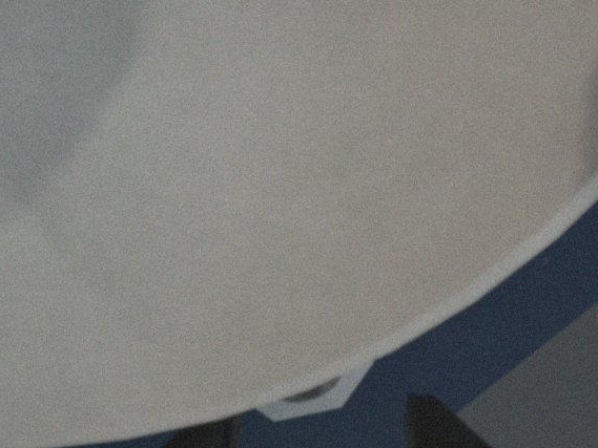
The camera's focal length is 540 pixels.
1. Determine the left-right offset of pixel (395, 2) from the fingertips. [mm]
12 right
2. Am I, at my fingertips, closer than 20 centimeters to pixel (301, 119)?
yes
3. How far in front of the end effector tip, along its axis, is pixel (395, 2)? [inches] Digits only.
0.5
